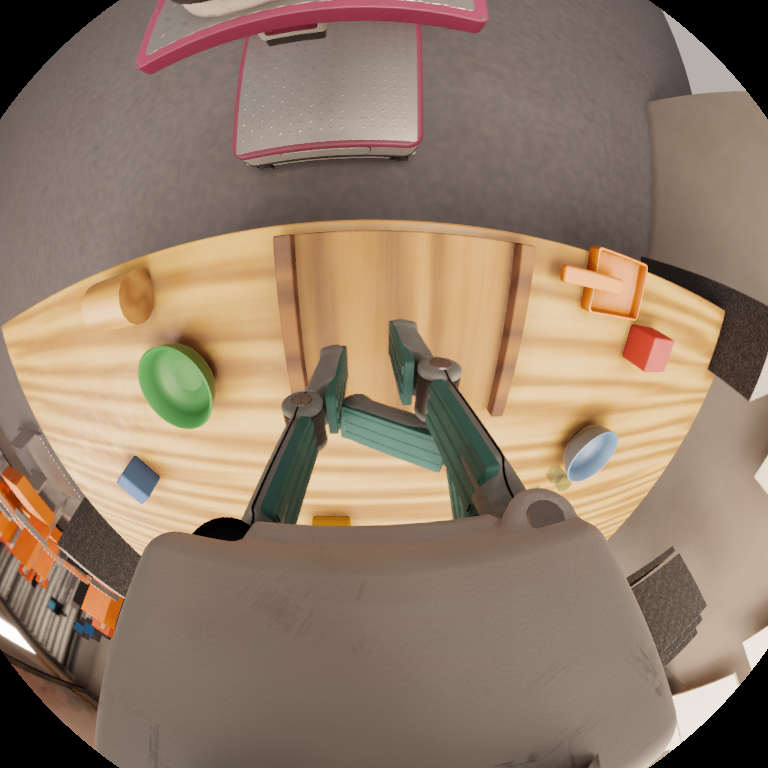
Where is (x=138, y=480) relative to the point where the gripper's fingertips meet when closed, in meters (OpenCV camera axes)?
(-0.383, 0.157, 0.178)

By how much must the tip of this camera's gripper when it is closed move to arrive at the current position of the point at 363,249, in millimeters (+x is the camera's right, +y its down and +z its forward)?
(-9, -107, 82)

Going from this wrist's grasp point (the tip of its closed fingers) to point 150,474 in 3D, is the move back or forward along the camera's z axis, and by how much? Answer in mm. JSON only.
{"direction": "forward", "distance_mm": 204}

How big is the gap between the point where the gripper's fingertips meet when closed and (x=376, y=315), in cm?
12.5

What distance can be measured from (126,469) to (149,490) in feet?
0.17

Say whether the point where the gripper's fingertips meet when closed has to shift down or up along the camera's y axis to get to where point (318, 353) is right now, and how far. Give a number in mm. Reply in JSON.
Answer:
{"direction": "up", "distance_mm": 25}

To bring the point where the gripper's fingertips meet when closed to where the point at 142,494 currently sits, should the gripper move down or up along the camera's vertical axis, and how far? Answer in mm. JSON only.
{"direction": "down", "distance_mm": 179}

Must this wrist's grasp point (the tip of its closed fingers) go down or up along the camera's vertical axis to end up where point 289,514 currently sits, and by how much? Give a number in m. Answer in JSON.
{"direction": "down", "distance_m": 0.037}

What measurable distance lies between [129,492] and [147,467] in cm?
5.9

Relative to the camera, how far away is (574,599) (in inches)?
0.94

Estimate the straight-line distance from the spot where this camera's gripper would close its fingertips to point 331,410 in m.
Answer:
0.03

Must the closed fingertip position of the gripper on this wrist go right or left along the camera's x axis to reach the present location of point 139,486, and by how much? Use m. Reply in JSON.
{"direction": "left", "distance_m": 0.379}

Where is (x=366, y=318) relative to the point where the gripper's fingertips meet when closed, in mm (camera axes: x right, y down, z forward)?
(-8, -54, 112)

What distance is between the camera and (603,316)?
263mm

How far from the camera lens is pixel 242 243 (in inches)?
8.20

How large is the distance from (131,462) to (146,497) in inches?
2.42

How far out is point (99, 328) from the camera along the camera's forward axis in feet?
0.59

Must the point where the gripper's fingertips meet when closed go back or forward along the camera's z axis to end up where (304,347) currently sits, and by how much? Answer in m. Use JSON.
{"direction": "forward", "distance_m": 0.121}

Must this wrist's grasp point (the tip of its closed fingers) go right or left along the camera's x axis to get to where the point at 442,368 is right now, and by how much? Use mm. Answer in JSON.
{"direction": "right", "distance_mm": 26}

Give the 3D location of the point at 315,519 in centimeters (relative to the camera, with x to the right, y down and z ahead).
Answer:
(-10.6, 21.0, 39.3)
